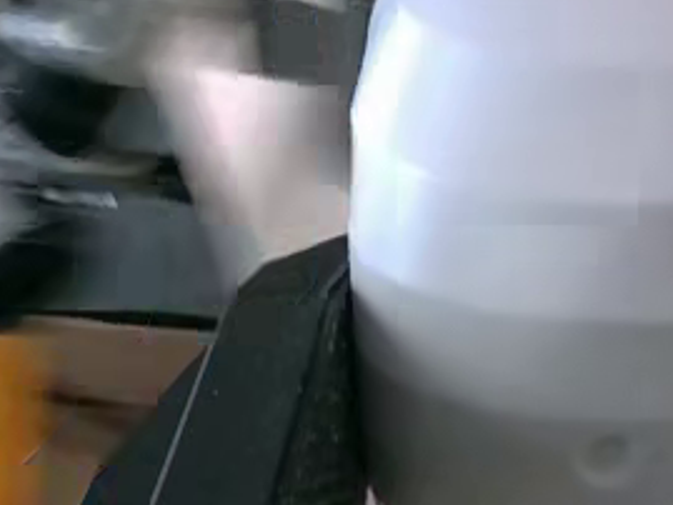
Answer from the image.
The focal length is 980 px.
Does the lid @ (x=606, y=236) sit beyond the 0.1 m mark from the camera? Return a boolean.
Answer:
false
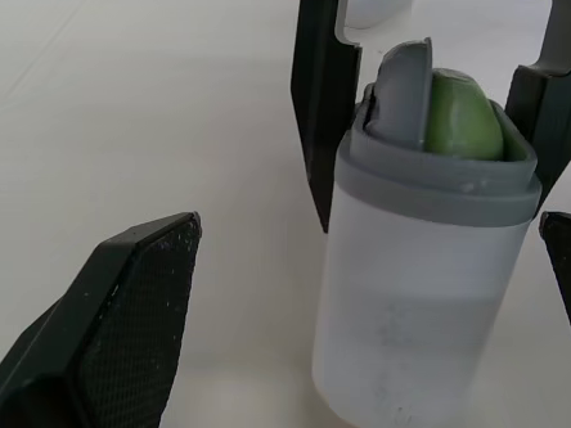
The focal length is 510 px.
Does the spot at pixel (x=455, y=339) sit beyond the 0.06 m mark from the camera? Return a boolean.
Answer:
true
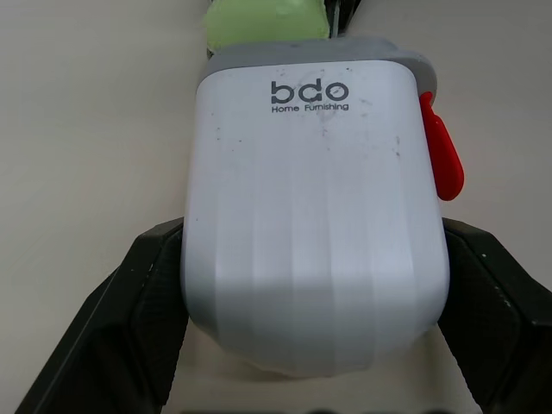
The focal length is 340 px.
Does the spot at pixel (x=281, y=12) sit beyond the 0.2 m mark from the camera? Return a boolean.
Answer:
false
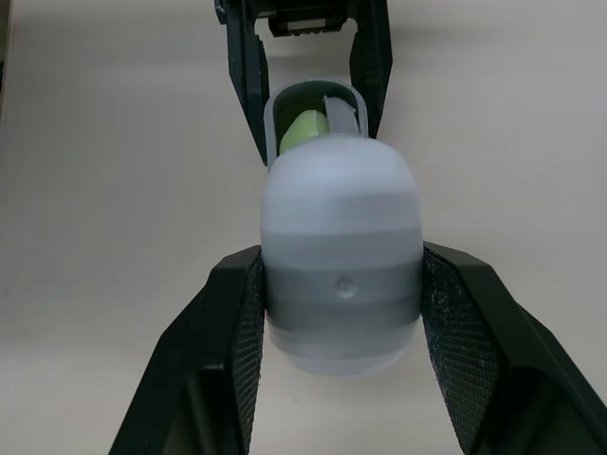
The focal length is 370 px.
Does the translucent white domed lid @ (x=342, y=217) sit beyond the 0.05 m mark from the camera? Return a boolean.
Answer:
true
